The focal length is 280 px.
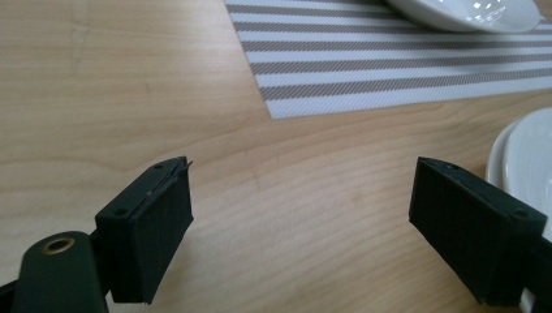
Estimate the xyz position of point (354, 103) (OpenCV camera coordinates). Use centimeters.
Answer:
(5.3, -3.6, 18.9)

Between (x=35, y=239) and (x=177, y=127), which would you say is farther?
(x=177, y=127)

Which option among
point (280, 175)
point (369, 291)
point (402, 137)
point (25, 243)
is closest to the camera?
point (25, 243)

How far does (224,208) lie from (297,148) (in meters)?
0.053

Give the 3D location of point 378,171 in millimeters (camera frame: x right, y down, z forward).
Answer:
(59, 8, 163)

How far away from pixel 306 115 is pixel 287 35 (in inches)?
3.08

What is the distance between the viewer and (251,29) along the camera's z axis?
0.207 m

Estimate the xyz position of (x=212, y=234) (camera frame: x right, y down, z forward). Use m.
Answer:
(-0.027, 0.033, 0.122)

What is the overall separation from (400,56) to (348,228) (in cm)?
17.0

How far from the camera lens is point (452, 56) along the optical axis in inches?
10.28

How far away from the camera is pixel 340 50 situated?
8.65 inches

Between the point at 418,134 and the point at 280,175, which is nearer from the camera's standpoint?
the point at 280,175

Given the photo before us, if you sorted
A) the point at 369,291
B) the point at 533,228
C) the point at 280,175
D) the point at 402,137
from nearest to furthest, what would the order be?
the point at 533,228
the point at 369,291
the point at 280,175
the point at 402,137

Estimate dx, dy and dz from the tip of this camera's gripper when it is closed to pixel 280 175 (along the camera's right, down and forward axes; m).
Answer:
(-0.007, 0.002, 0.032)

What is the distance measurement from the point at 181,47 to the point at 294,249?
14.0 cm

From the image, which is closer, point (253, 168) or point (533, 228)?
point (533, 228)

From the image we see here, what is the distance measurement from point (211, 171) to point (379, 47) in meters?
0.184

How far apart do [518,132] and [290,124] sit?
11.2cm

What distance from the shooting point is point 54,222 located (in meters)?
0.110

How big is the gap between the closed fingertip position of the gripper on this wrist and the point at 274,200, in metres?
0.029

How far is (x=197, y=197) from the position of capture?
0.129 metres

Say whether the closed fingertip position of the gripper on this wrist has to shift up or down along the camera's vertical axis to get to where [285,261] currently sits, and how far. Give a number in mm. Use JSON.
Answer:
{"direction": "down", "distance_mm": 38}

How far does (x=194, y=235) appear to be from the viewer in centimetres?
12.0

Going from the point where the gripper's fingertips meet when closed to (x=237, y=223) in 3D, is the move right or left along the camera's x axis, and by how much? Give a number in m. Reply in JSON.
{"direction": "left", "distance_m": 0.027}

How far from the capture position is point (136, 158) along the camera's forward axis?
0.132 m

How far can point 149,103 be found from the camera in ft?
0.492

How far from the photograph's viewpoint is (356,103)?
0.623 feet
